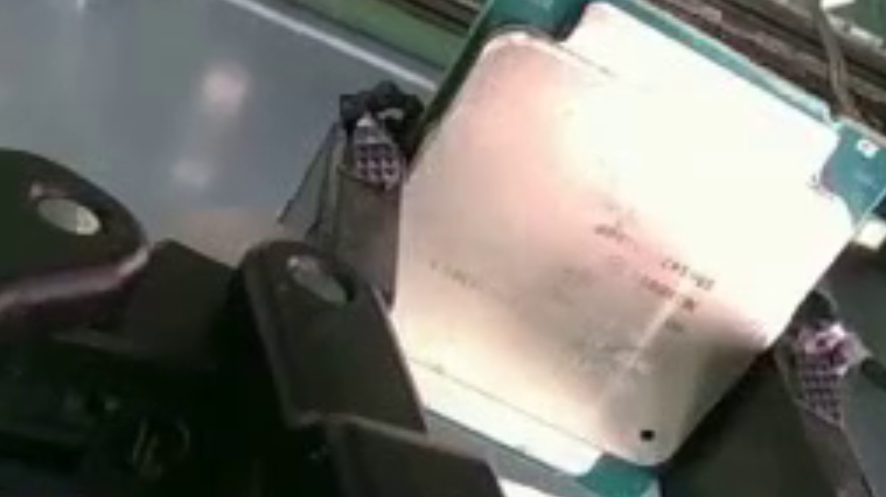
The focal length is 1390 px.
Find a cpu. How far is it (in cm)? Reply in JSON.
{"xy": [628, 204], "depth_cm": 14.5}
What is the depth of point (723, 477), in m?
0.15
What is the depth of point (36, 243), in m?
0.10
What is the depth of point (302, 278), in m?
0.12
